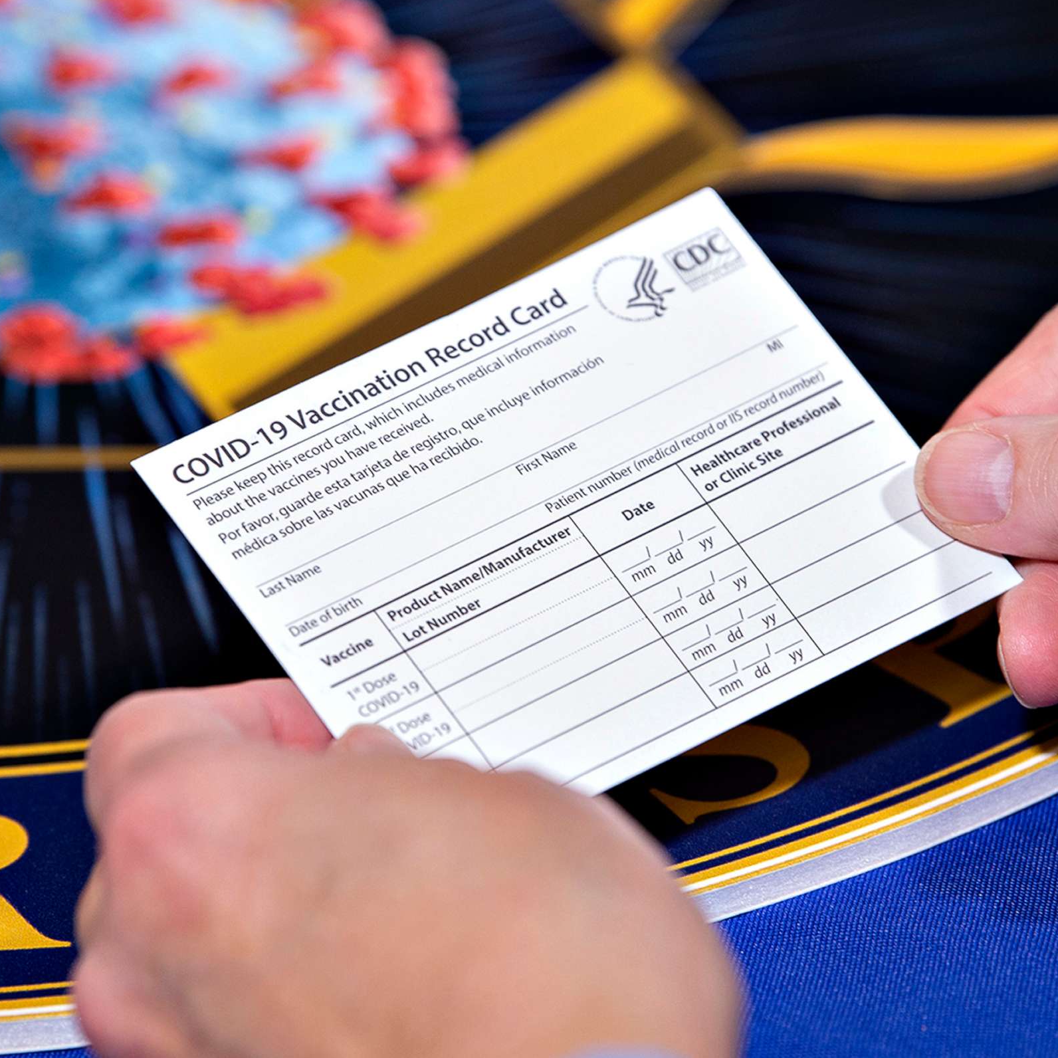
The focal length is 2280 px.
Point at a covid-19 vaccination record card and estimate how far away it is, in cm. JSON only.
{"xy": [577, 514], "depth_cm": 33.4}
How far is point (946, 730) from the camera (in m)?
0.36
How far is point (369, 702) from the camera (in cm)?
31.9
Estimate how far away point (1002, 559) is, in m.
0.34
